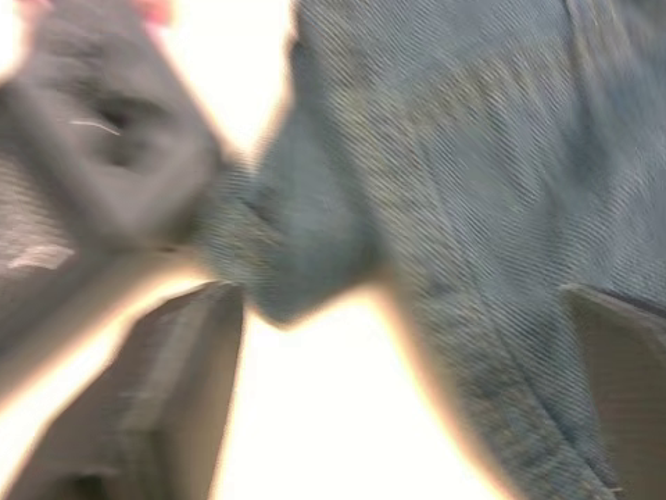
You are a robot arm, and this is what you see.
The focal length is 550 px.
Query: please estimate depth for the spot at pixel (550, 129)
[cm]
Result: 14.2 cm
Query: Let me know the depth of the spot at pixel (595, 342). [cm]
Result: 8.8 cm
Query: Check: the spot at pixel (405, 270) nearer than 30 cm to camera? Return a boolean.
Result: True
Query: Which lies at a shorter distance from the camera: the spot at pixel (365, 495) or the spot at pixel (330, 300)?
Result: The spot at pixel (365, 495)
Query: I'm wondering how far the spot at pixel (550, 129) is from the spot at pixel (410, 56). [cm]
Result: 4.3 cm
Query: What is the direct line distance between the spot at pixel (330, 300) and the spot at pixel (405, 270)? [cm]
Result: 3.0 cm
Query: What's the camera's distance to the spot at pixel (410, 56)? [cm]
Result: 15.2 cm
